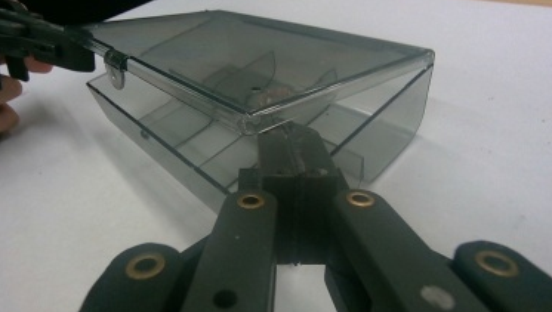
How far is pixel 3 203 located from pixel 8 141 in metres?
0.087

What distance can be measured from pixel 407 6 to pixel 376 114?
25.4 centimetres

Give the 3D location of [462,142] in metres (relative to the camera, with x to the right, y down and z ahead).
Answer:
(0.103, -0.007, 0.182)

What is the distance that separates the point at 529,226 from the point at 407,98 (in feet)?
0.244

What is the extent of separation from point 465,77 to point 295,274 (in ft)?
0.599

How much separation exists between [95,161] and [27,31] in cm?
9.5

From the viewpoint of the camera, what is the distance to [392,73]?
0.492ft

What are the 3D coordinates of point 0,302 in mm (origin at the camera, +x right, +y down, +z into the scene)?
(-133, 71, 150)

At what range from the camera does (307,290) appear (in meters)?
0.134

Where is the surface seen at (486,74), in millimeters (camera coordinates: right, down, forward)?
(144, -56, 224)

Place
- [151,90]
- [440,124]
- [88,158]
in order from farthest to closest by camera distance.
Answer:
[151,90], [88,158], [440,124]

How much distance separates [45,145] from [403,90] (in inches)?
10.35

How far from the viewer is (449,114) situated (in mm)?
200

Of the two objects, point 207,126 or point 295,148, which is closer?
point 295,148

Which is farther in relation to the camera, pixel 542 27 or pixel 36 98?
pixel 36 98

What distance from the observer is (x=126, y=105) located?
0.241 meters

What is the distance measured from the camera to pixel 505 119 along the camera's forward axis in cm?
19.0

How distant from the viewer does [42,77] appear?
1.157ft

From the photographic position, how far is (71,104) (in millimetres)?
293

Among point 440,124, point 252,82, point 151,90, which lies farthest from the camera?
point 151,90

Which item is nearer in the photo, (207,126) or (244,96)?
(244,96)

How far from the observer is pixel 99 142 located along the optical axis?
0.782ft

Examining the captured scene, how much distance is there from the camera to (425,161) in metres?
0.176
